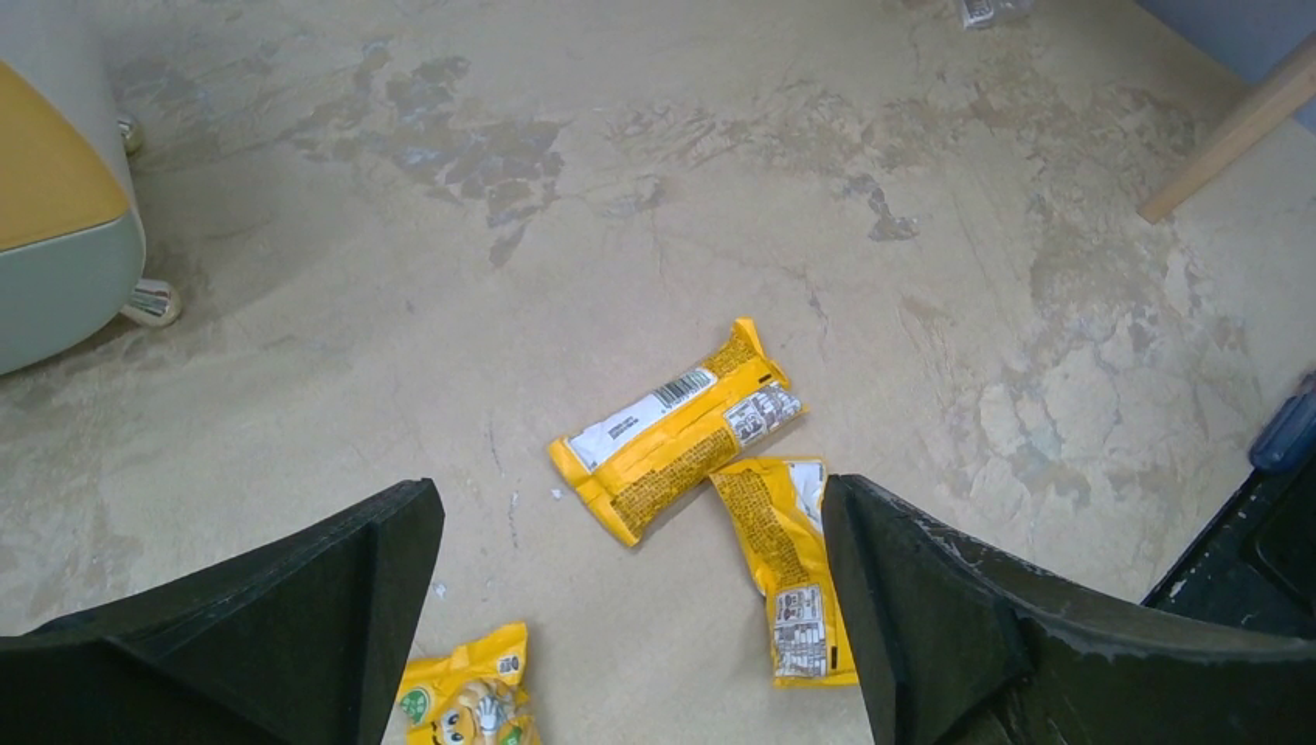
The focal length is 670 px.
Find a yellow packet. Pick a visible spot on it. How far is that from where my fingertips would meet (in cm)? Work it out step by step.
Where the fingertips would meet: at (632, 492), depth ≈ 14.8 cm
Yellow packet: at (646, 453), depth ≈ 33.0 cm
Forward = object depth - fingertip depth = 33.0 - 14.8 = 18.2 cm
Right of the fingertips ≈ -0.3 cm
Down from the fingertips ≈ 1.2 cm
Total distance = √(forward² + right² + down²) = √(18.2² + (-0.3)² + 1.2²) = 18.2 cm
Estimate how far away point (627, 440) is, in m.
0.33
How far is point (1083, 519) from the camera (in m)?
0.36
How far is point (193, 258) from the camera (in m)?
0.37
